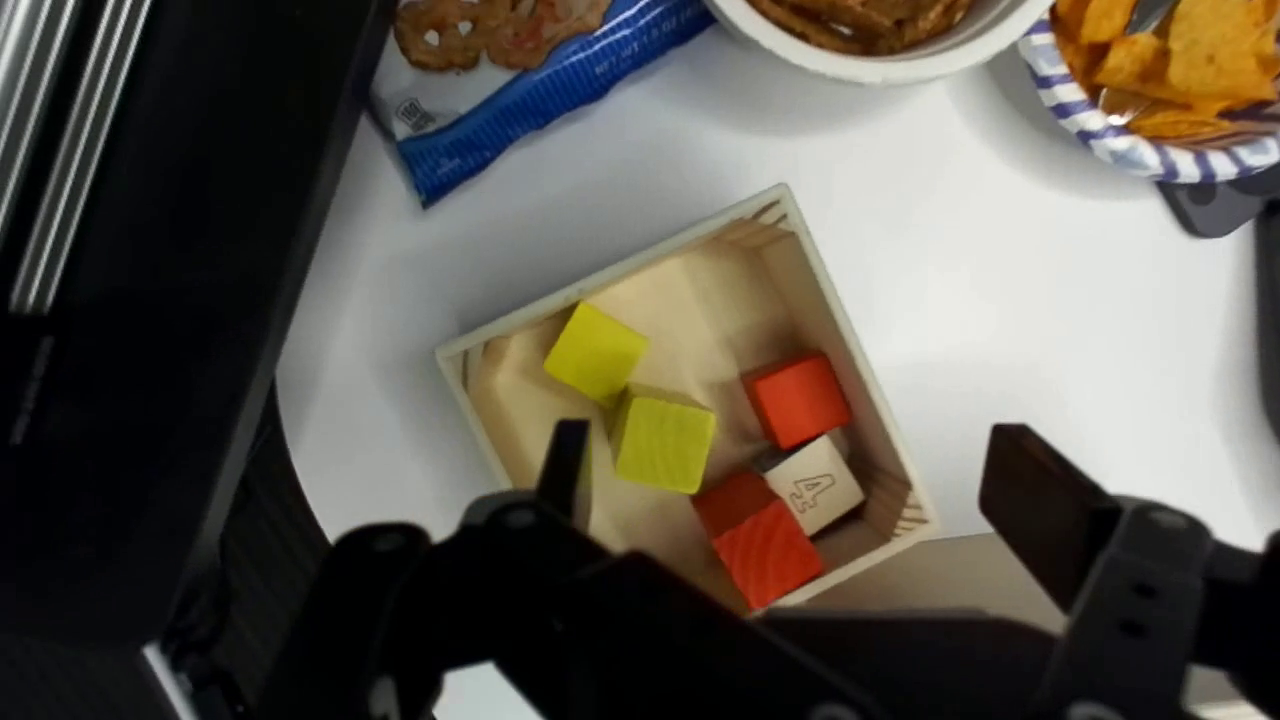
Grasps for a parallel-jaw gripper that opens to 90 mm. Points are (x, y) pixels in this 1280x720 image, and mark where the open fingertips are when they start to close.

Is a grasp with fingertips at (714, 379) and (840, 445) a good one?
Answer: No

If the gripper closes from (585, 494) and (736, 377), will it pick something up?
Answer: Yes

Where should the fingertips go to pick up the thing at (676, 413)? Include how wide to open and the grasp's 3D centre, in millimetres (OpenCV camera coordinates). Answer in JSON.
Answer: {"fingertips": [[591, 415], [723, 447]], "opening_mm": 51, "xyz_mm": [5, 25, 274]}

